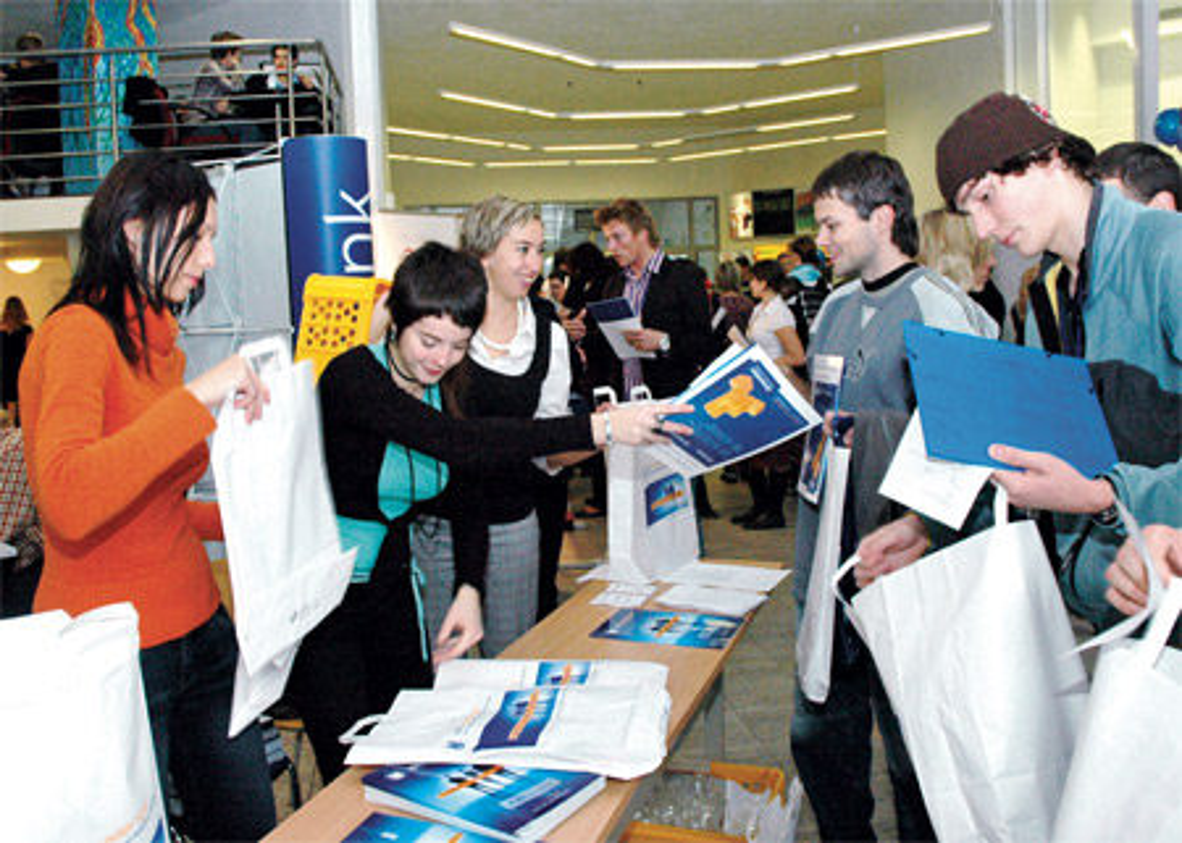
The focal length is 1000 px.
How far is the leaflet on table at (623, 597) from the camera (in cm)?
227.9
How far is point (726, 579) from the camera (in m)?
2.411
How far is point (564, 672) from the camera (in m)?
1.673
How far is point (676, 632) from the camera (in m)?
2.051
